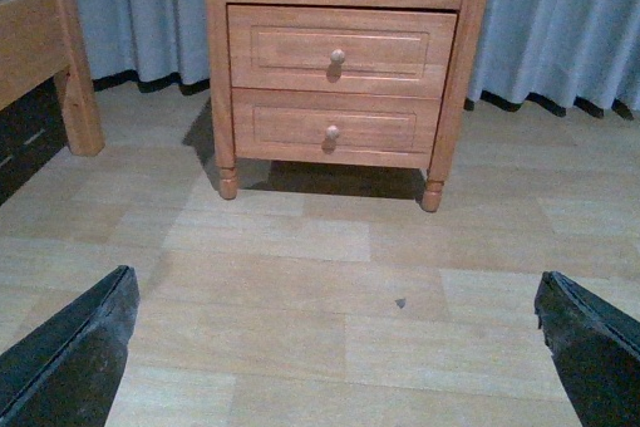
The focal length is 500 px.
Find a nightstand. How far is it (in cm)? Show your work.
Position in the image: (343, 32)
Endpoints: (210, 64), (470, 68)
Apparent size = sqrt((470 - 210)^2 + (68 - 64)^2) = 260 px
True size: about 42.1 cm
Distance from the camera = focal length * true size / apparent size = 500 * 42.1 / 260 = 81.0 cm
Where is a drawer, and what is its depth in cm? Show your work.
Position in the image: (284, 47)
Endpoints: (230, 44), (448, 56)
Apparent size = sqrt((448 - 230)^2 + (56 - 44)^2) = 218 px
True size: about 35.3 cm
Distance from the camera = focal length * true size / apparent size = 500 * 35.3 / 218 = 81.0 cm
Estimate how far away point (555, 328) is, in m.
0.094
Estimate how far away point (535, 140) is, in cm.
124.1
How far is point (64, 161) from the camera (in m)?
1.135
